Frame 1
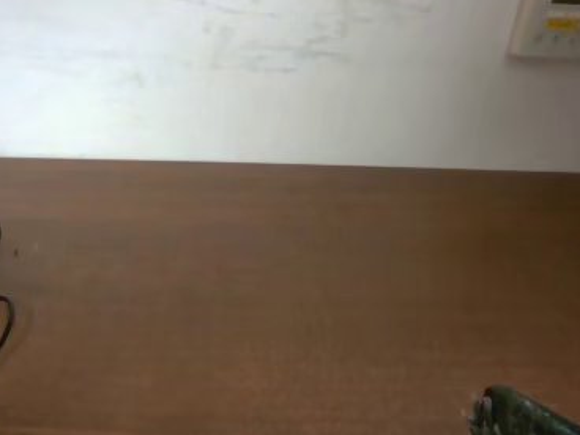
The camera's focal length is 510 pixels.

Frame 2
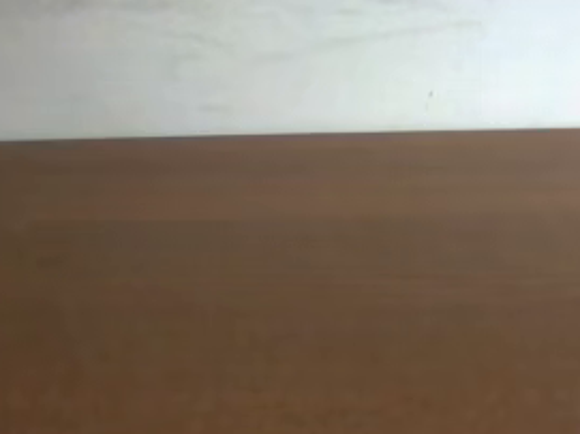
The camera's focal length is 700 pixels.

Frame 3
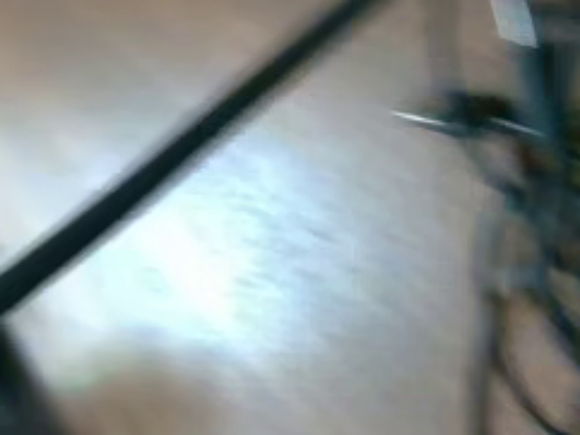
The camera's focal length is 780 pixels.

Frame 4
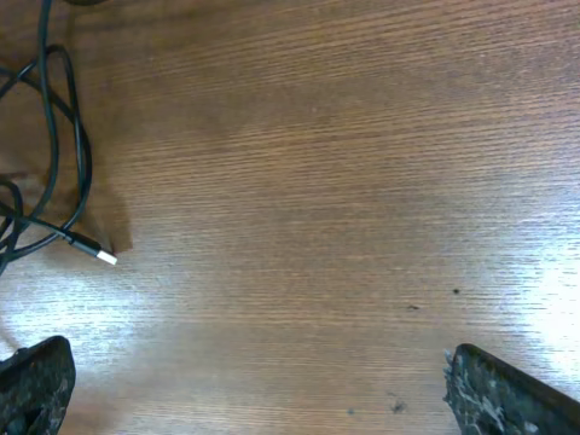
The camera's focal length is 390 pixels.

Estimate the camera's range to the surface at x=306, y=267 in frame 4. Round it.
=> Roughly 22 cm
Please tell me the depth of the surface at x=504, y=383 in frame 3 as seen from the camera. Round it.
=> Roughly 24 cm
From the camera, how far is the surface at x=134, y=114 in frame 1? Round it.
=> Roughly 59 cm
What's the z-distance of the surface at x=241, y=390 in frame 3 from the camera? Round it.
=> Roughly 32 cm
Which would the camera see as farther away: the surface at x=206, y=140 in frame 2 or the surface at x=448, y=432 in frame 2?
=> The surface at x=206, y=140 in frame 2
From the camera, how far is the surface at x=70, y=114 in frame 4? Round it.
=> Roughly 22 cm
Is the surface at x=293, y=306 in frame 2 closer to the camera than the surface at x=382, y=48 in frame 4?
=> No
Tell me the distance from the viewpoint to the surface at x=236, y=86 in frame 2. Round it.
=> Roughly 61 cm
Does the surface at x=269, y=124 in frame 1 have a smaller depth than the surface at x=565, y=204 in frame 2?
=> No
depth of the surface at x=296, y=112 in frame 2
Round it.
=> Roughly 62 cm
